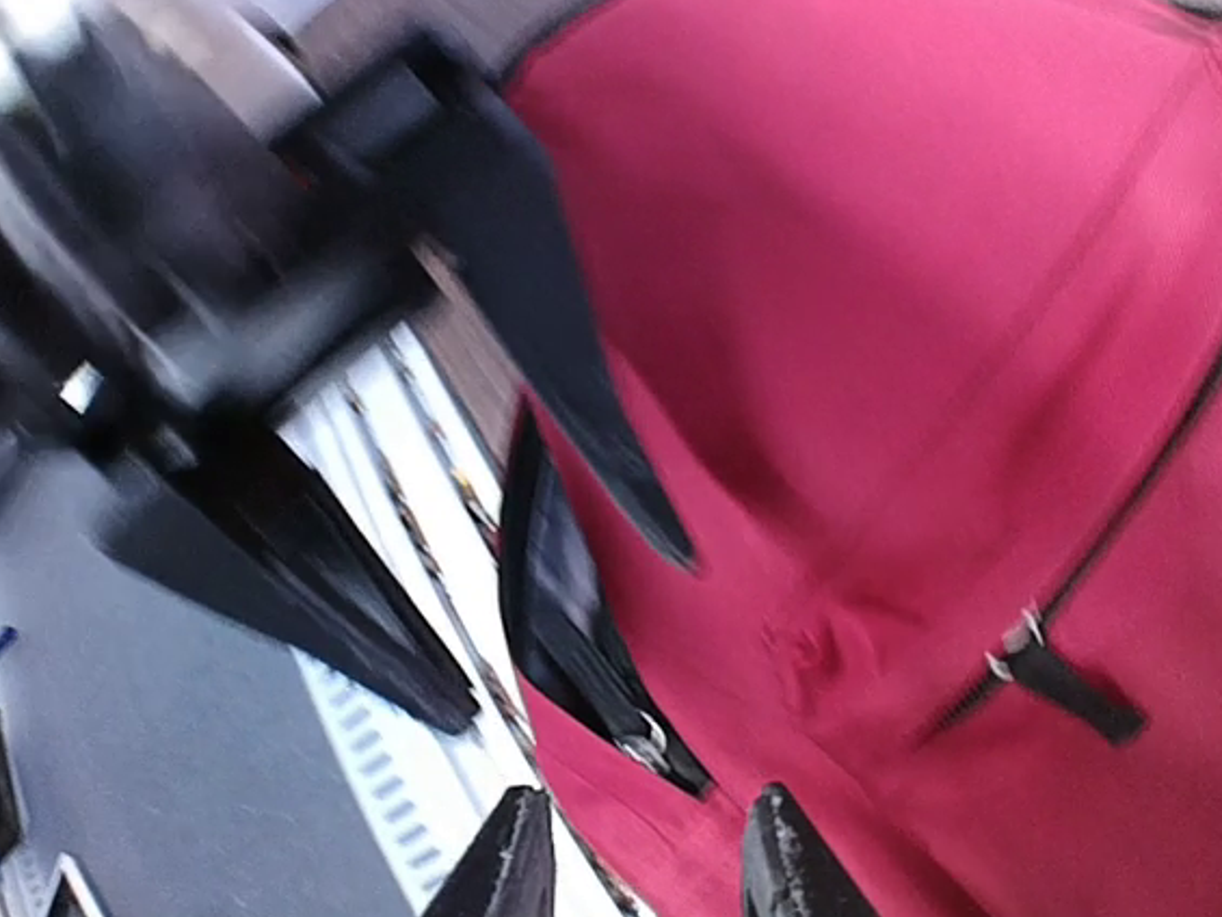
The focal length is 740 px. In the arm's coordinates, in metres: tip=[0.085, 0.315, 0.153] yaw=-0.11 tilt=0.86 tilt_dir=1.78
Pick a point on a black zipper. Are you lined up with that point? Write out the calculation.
Black zipper: pixel (1125, 725)
Going straight down, the gripper lands at: (770, 764)
Offset right in the image ≈ 0.091 m
Offset up in the image ≈ 0.000 m
Image right, in the arm's axes = (cos(yaw), sin(yaw)) = (cos(-0.11), sin(-0.11)) = (0.994, -0.110)
Image up, in the arm's axes = (-sin(yaw), cos(yaw)) = (0.110, 0.994)
Move = offset right × image right + offset up × image up = 0.091 × (0.994, -0.110) + 0.000 × (0.110, 0.994) = (0.090, -0.010) m
Goal = tip + move = (0.085, 0.315) + (0.090, -0.010) = (0.175, 0.305) m
Distance to move = √(0.090² + (-0.010)²) = 0.091 m
Lined up (within 0.02 m)? 0.091 ≥ 0.02, so no
